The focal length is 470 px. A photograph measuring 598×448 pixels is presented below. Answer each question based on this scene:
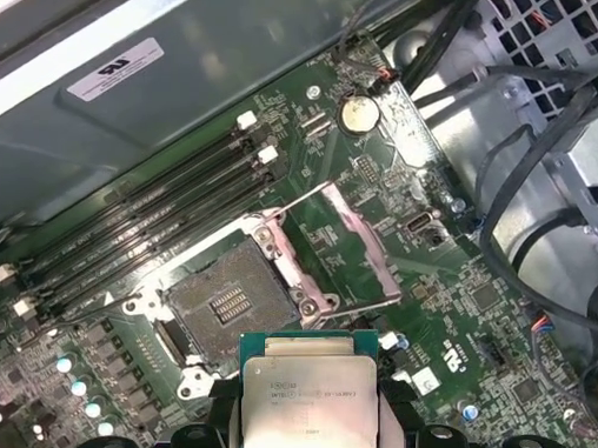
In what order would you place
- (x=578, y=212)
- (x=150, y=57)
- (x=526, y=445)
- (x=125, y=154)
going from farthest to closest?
(x=578, y=212)
(x=125, y=154)
(x=150, y=57)
(x=526, y=445)

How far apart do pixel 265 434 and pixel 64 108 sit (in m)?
0.12

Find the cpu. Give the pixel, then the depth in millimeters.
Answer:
(311, 421), 144 millimeters

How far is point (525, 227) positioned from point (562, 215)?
2.1cm

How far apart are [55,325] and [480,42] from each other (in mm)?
291

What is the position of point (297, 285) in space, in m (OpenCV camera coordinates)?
(-0.001, 0.033, 0.253)

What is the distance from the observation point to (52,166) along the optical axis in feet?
0.61

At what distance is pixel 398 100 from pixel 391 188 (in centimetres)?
4.9

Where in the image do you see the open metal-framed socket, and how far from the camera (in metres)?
[231, 307], 0.254 metres

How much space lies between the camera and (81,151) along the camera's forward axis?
18.8 cm

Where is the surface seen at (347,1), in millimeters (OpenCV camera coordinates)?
(22, -100, 208)

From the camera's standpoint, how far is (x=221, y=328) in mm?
254

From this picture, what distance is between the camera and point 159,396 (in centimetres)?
25.5

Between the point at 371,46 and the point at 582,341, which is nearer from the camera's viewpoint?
the point at 371,46

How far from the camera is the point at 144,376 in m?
0.26

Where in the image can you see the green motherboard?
(437,320)

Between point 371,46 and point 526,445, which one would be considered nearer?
point 526,445

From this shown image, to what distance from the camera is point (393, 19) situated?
27.0cm

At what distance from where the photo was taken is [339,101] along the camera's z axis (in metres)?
0.26

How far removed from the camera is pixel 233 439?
0.12m
